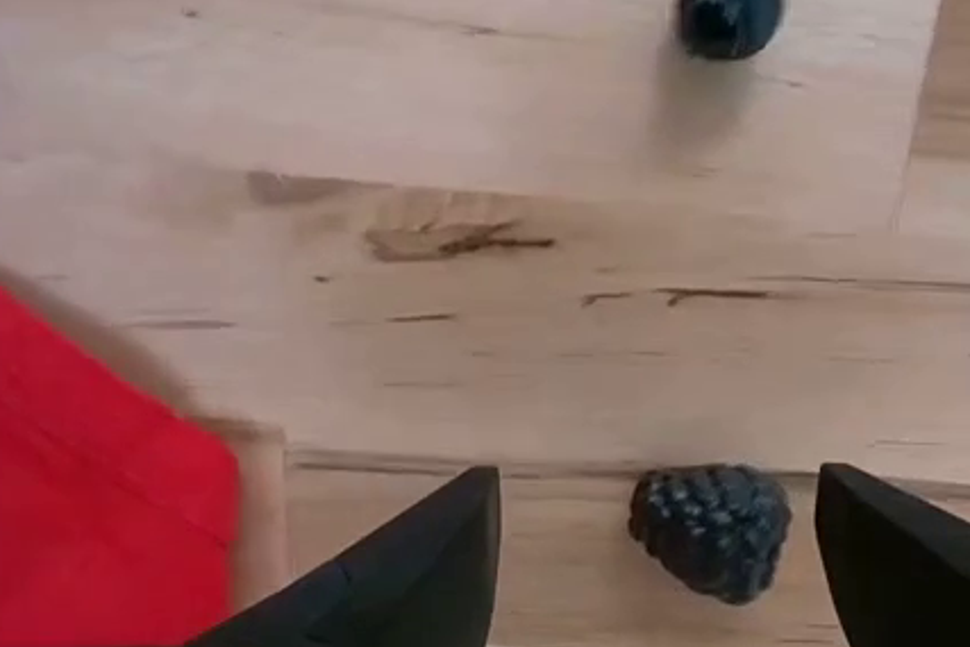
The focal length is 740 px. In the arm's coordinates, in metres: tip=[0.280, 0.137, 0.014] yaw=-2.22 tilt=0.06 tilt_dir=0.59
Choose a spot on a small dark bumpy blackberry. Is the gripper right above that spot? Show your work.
Small dark bumpy blackberry: pixel (714, 530)
Going straight down, the gripper lands at: (665, 426)
Offset right in the picture ≈ 0.008 m
Offset up in the picture ≈ -0.010 m
Picture right, in the arm's axes = (cos(yaw), sin(yaw)) = (cos(-2.22), sin(-2.22)) = (-0.605, -0.797)
Picture up, in the arm's axes = (-sin(yaw), cos(yaw)) = (0.797, -0.605)
Move = offset right · picture right + offset up · picture up = 0.008 · (-0.605, -0.797) + (-0.010) · (0.797, -0.605) = (-0.013, 0.000) m
New position = tip + move = (0.280, 0.137) + (-0.013, 0.000) = (0.267, 0.137) m
Distance to move = √((-0.013)² + 0.000²) = 0.013 m
Lined up (within 0.02 m)? 0.013 < 0.02, so yes
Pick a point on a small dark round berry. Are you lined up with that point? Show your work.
Small dark round berry: pixel (732, 5)
Going straight down, the gripper lands at: (665, 426)
Offset right in the picture ≈ 0.006 m
Offset up in the picture ≈ 0.066 m
Picture right, in the arm's axes = (cos(yaw), sin(yaw)) = (cos(-2.22), sin(-2.22)) = (-0.605, -0.797)
Picture up, in the arm's axes = (-sin(yaw), cos(yaw)) = (0.797, -0.605)
Move = offset right · picture right + offset up · picture up = 0.006 · (-0.605, -0.797) + 0.066 · (0.797, -0.605) = (0.049, -0.045) m
New position = tip + move = (0.280, 0.137) + (0.049, -0.045) = (0.329, 0.092) m
Distance to move = √(0.049² + (-0.045)²) = 0.067 m
Lined up (within 0.02 m)? 0.067 ≥ 0.02, so no
